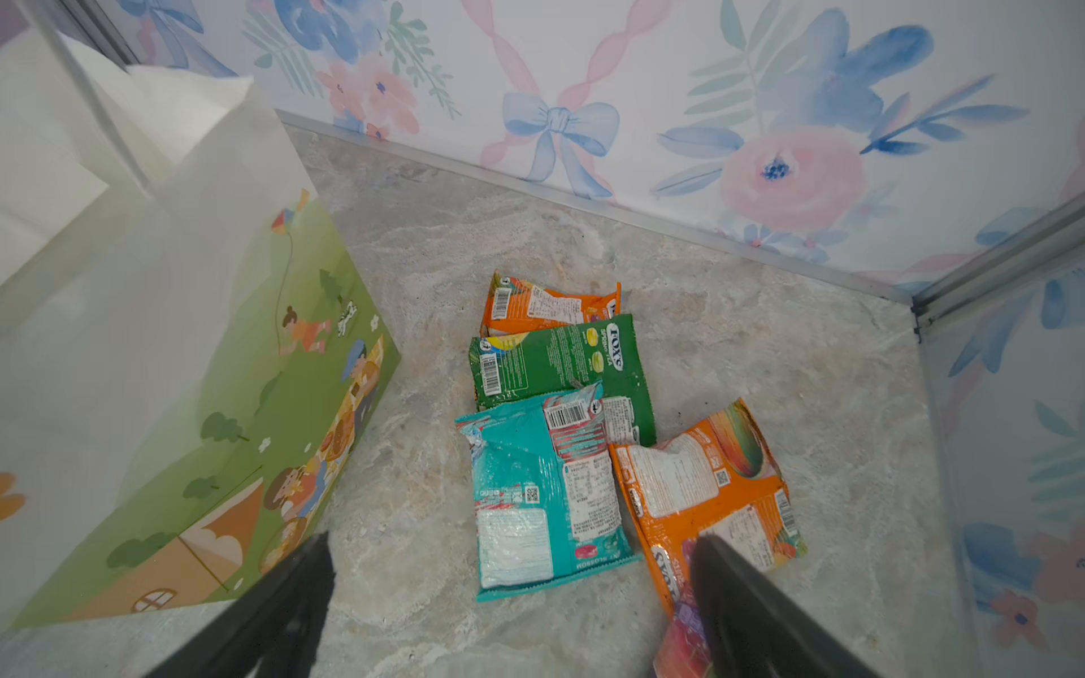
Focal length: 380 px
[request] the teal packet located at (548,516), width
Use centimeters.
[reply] 11.6 centimetres
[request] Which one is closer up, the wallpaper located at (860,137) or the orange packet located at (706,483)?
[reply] the orange packet
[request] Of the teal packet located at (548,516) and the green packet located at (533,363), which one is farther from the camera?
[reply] the green packet
